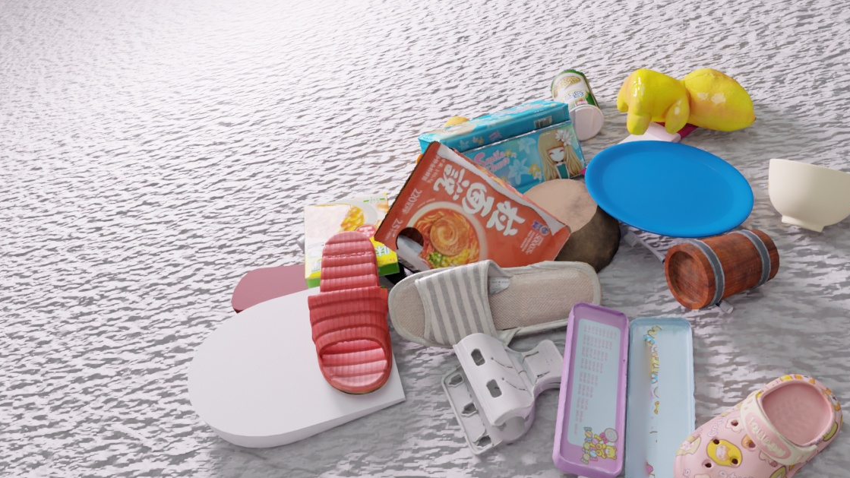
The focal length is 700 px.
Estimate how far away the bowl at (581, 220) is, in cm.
96.9
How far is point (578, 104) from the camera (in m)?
1.125
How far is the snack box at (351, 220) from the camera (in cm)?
104.1
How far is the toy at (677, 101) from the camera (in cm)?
106.6
